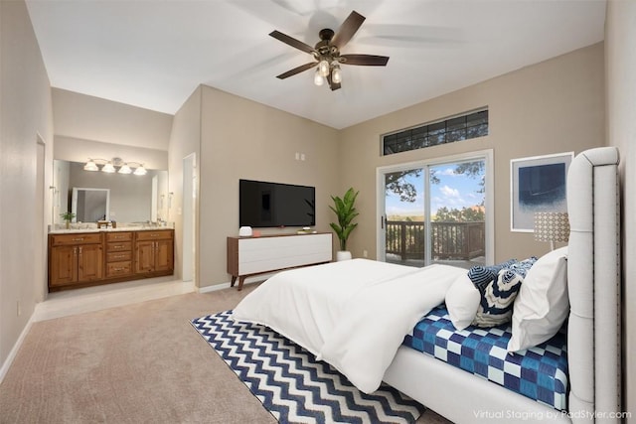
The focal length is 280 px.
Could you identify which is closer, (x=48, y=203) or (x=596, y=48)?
(x=596, y=48)

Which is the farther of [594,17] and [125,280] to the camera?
[125,280]

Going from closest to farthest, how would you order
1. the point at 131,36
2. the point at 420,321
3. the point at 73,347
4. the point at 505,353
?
the point at 505,353, the point at 420,321, the point at 73,347, the point at 131,36

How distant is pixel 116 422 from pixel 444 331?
182 cm

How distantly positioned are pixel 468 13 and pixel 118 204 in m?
5.61

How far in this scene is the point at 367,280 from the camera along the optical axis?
221 centimetres

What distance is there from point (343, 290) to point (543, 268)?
3.79 ft

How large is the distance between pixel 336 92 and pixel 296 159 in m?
1.44

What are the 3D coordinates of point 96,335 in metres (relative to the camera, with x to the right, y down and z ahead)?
(-2.02, 1.13, 2.53)

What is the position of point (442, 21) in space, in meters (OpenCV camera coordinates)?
(1.19, -1.82, 2.64)

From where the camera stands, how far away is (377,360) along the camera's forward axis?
150cm

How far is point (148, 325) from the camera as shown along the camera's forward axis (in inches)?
109

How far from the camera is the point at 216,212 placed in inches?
161

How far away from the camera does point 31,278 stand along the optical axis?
9.39ft

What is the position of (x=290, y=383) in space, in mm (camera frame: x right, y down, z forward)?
(-178, 1123, 1806)

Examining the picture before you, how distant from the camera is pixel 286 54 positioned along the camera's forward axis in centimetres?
319

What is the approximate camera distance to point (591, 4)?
244cm

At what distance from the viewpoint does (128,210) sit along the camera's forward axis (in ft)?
16.1

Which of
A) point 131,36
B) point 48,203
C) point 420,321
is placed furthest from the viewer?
point 48,203

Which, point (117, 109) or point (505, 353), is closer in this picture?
point (505, 353)

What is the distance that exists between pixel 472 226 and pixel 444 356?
310 centimetres

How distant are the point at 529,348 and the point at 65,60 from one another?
5.09 meters

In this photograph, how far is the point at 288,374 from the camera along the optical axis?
1.90 meters
